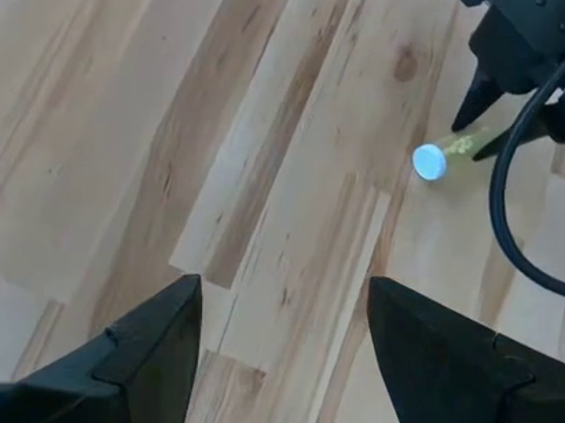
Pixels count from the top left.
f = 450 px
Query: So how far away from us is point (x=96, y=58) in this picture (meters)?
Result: Roughly 0.290 m.
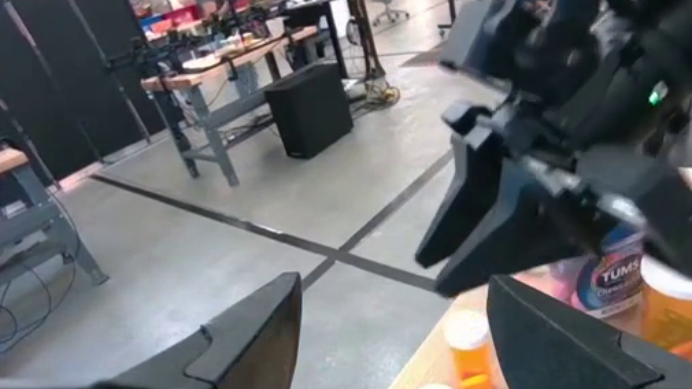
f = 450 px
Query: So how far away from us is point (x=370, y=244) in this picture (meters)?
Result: Roughly 2.224 m.
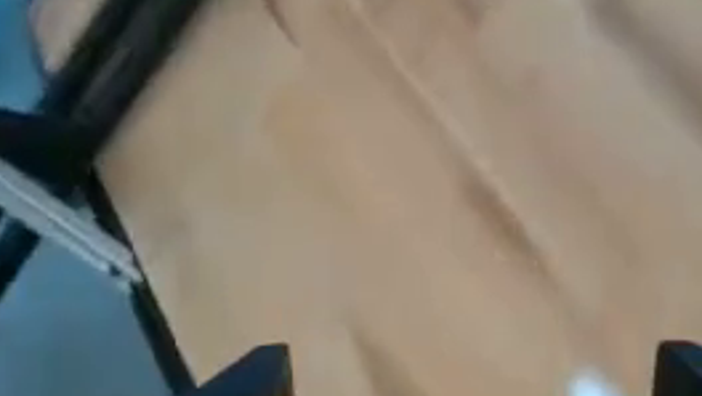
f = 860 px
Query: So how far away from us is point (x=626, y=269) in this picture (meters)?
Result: Roughly 0.364 m.
